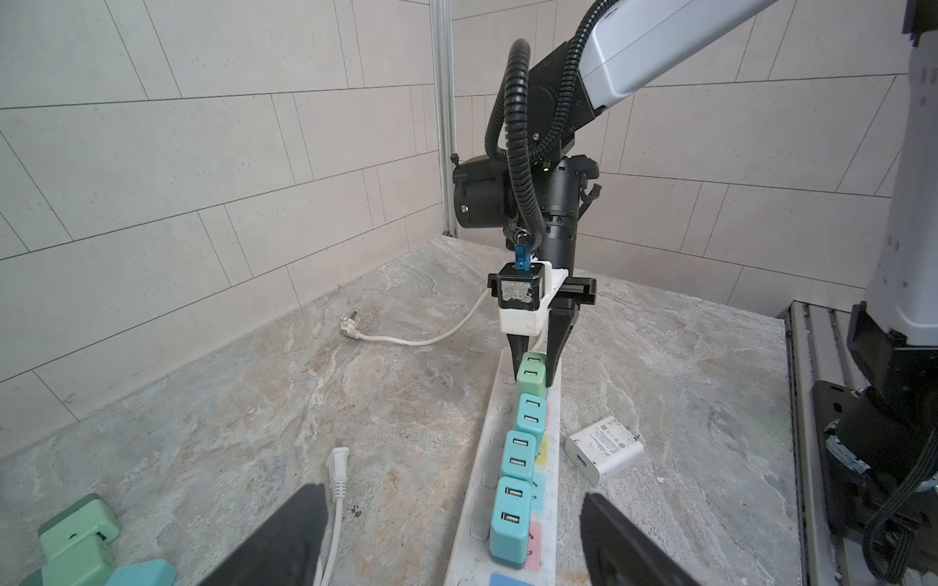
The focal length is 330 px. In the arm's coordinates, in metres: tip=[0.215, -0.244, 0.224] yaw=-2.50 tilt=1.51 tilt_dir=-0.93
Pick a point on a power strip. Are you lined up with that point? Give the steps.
Power strip: pixel (474, 558)
Going straight down, the gripper lands: below the picture
Offset right in the picture ≈ 0.002 m
Offset up in the picture ≈ 0.072 m
Picture right, in the arm's axes = (cos(yaw), sin(yaw)) = (cos(-2.50), sin(-2.50)) = (-0.801, -0.598)
Picture up, in the arm's axes = (-sin(yaw), cos(yaw)) = (0.598, -0.801)
Move = offset right × picture right + offset up × picture up = 0.002 × (-0.801, -0.598) + 0.072 × (0.598, -0.801) = (0.041, -0.059) m
Target = tip + move = (0.215, -0.244) + (0.041, -0.059) = (0.256, -0.303) m
Length of the move = √(0.041² + (-0.059)²) = 0.072 m
Lined up (within 0.02 m)? 0.072 ≥ 0.02, so no
